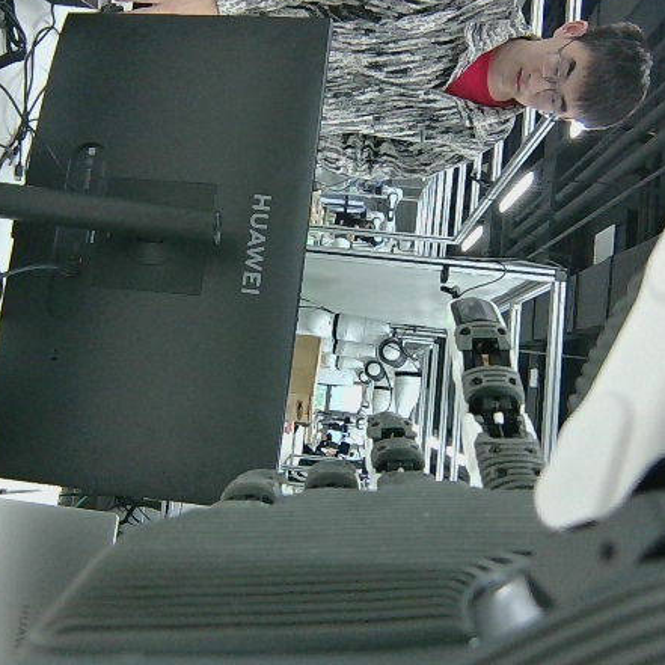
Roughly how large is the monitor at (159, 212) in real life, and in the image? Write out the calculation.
Actual size ≈ 52.4 cm
Endpoints: (124, 495), (185, 16)
Size in the image = √((185 - 124)² + (495 - 16)²) = 483 px
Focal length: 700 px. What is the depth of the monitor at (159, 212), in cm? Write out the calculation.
Distance from the camera = focal length × actual size / size in the image = 700 × 52.4 / 483 = 75.9 cm
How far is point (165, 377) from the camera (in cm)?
70.6
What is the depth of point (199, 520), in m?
0.10
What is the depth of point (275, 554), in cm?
9.6
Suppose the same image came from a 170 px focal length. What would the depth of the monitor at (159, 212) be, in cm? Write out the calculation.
Distance from the camera = focal length × actual size / size in the image = 170 × 52.4 / 483 = 18.4 cm
